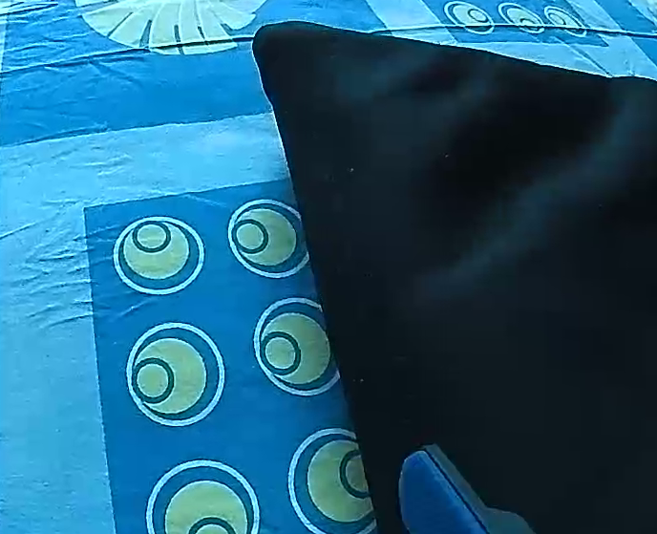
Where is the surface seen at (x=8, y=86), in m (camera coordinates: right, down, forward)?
(-0.160, -0.097, 0.261)

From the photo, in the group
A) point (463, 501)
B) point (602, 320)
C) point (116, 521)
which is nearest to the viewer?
point (463, 501)

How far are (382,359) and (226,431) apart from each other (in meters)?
0.06

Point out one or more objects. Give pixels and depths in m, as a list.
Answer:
- bed [13,208]: 0.218 m

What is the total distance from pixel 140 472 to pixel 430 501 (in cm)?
10.2

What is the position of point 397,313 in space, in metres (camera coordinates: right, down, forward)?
(0.025, 0.016, 0.211)

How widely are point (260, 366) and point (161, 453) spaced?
0.149ft

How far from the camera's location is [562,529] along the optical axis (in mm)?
172

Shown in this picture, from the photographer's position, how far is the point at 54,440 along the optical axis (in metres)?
0.17

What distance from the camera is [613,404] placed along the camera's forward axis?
197 mm

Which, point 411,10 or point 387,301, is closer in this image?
point 387,301

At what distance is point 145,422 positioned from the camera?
0.18m

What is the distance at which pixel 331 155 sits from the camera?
0.804ft

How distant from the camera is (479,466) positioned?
18.2cm

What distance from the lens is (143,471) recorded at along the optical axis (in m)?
0.17

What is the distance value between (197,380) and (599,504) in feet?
0.49

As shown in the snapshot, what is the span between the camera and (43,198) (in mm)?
224

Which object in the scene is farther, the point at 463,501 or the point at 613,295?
the point at 613,295
